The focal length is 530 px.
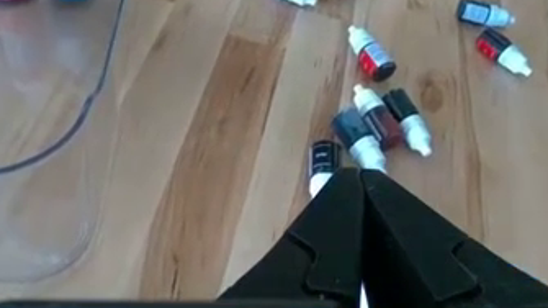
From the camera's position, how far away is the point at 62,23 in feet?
1.191

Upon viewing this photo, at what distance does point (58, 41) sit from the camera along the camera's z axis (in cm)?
35.3

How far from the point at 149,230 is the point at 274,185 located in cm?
7.3

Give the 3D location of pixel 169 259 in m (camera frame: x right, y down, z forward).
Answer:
(-0.052, 0.053, 0.280)

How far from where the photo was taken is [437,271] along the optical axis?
65 millimetres

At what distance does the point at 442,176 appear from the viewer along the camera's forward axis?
336 millimetres

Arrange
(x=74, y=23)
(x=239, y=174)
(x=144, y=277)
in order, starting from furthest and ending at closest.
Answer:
(x=74, y=23) > (x=239, y=174) > (x=144, y=277)

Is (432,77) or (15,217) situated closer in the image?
(15,217)

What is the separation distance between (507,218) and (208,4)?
0.849 ft

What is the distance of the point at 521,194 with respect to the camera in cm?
33.6

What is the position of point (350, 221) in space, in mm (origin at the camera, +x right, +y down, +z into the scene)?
(12, 10, 80)

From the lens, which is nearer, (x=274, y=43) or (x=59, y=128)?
(x=59, y=128)

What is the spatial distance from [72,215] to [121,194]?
0.026m

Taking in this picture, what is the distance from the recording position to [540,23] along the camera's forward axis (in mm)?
452

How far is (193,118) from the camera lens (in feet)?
1.093

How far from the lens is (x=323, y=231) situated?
3.03 inches

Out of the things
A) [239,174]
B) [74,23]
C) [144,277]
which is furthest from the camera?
[74,23]

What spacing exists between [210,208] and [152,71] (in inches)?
4.25

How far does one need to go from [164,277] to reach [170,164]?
67mm

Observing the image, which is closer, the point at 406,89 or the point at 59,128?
the point at 59,128

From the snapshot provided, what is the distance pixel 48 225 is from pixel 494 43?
0.336 m

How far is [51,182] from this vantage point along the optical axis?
29.5 centimetres

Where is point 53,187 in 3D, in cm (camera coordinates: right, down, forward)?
(-11.6, 1.7, 29.4)
